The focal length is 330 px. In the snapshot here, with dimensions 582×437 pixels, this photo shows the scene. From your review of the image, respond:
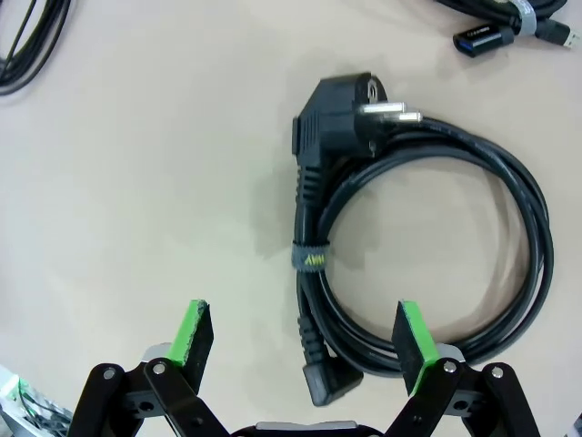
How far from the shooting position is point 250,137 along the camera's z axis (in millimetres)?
170

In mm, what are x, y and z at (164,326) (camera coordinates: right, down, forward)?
(-93, 73, 219)

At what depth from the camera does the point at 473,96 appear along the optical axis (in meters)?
0.144

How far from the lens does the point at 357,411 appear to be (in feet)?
0.696

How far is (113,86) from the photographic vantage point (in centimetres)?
17.5

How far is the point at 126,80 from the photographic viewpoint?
0.172 m

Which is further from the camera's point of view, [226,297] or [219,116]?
[226,297]

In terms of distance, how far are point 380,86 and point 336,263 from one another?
97 millimetres

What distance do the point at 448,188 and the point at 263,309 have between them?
12.9cm

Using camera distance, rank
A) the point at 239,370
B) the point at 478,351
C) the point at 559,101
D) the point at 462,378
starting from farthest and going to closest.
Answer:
the point at 239,370 → the point at 478,351 → the point at 559,101 → the point at 462,378

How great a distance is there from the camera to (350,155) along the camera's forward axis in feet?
0.459

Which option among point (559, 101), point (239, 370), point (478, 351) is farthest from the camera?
point (239, 370)

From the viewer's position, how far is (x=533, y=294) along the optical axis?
0.154m

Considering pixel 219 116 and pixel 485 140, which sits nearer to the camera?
pixel 485 140

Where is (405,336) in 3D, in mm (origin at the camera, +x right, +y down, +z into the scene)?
(44, 43, 118)

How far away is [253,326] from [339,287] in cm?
6.3

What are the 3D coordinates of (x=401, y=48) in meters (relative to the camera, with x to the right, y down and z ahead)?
(0.055, -0.090, 0.144)

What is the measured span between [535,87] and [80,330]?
382 millimetres

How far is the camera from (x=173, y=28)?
0.159 metres

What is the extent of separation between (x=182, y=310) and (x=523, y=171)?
0.734 ft

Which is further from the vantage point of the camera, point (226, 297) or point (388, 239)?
point (226, 297)

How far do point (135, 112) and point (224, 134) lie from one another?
6.2 centimetres

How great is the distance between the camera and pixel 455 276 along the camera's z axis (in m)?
0.172
